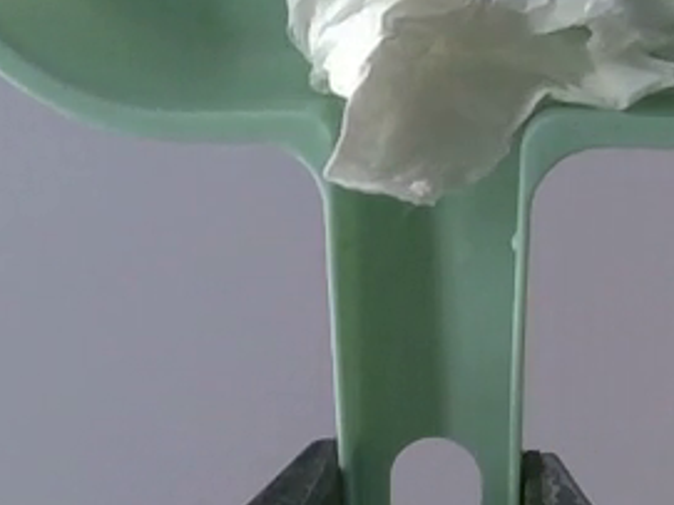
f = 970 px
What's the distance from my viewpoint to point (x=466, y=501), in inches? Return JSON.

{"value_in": 17.2}

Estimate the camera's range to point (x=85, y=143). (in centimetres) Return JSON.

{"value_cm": 42.1}

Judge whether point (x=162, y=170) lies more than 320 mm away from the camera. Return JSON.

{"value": true}

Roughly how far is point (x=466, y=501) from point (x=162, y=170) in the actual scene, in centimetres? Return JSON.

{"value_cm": 19.7}

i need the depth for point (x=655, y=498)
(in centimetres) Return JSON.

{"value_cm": 44.3}

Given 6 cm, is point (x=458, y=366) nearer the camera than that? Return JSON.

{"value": false}

